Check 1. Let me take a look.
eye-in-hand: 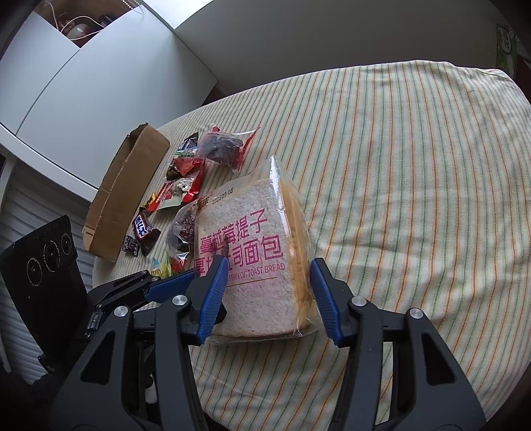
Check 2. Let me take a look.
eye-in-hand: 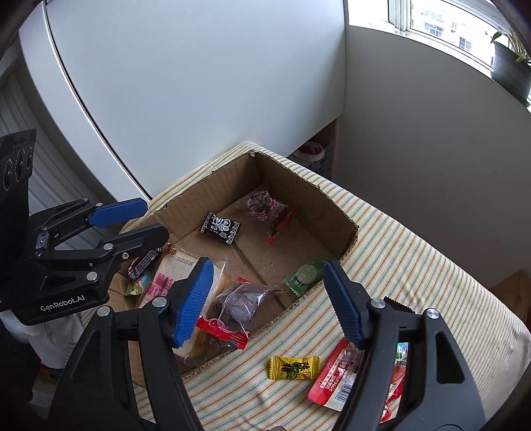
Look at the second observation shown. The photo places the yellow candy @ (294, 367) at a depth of 15 cm.
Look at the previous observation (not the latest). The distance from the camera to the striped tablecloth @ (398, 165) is 13 cm.
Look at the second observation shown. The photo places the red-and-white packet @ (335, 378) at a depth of 13 cm.
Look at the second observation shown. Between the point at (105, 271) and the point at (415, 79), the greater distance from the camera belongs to the point at (415, 79).
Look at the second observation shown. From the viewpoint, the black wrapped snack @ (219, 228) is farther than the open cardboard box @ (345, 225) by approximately 7 cm.
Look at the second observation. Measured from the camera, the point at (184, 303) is 7 cm away.
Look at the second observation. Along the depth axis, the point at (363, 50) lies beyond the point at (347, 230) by 21 cm.
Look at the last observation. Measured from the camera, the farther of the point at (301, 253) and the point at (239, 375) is the point at (301, 253).
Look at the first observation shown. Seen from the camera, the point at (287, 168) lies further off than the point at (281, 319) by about 9 cm.
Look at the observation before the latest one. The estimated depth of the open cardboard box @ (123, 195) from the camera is 28 cm.
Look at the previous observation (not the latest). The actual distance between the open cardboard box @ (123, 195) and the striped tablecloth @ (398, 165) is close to 37 cm.
